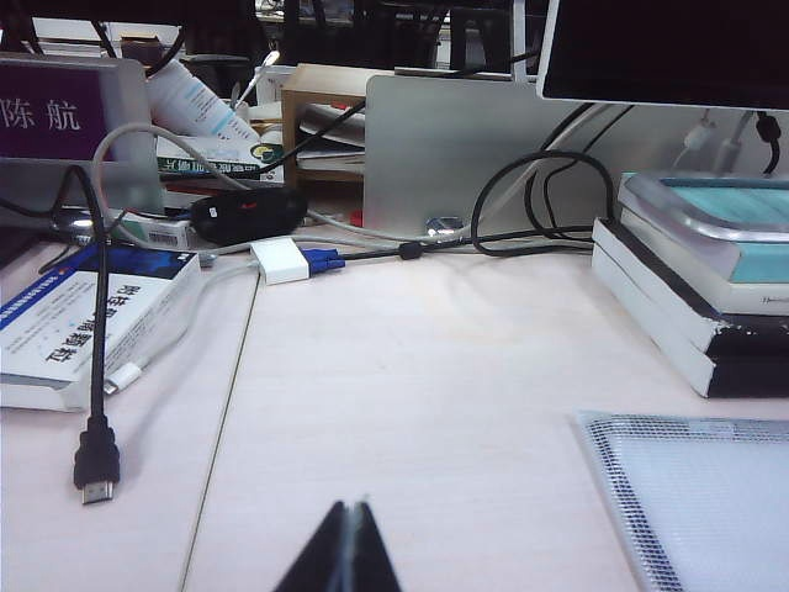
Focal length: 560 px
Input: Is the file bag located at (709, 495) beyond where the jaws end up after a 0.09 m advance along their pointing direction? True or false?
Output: True.
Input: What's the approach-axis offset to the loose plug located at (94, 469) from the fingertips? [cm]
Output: Approximately 13.9 cm.
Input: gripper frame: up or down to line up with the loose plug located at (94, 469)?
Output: Move down.
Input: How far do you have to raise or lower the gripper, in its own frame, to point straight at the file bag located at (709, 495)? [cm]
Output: Move the gripper 16.4 cm down.
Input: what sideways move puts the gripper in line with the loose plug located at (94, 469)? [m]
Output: Something like 0.148 m left.
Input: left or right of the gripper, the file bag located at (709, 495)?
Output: Right.
